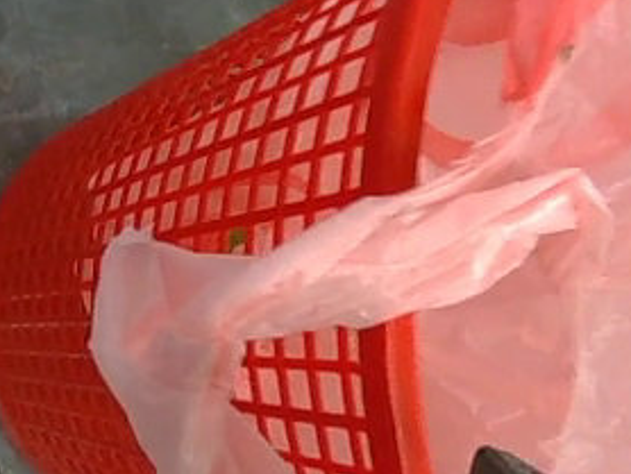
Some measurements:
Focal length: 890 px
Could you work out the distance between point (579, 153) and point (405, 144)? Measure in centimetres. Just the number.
5.0
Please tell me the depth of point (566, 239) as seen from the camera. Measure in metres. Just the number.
0.193
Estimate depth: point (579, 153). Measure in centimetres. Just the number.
20.0
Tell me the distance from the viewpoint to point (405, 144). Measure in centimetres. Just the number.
17.1
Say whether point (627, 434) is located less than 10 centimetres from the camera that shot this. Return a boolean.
False
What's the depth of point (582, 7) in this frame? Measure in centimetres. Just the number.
20.0
